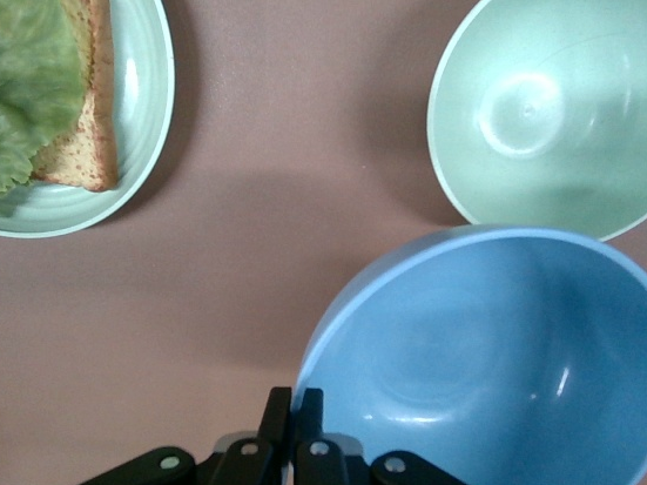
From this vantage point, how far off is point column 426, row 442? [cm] 19.3 cm
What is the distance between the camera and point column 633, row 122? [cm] 24.2 cm
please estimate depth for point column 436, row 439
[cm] 19.3 cm
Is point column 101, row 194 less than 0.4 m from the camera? yes
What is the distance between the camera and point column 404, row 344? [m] 0.189 m
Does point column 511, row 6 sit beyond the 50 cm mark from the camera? no
